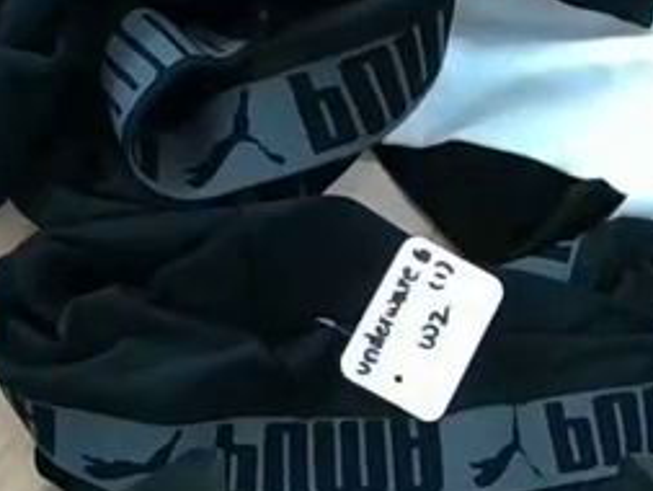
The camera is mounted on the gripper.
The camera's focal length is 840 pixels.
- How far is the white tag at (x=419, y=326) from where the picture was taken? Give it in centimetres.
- approx. 26.1 centimetres
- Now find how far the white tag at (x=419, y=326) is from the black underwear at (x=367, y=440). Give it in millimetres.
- approx. 39 millimetres
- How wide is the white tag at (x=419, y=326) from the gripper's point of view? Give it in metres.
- approx. 0.036 metres
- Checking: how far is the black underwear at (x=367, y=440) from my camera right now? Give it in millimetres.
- approx. 260 millimetres
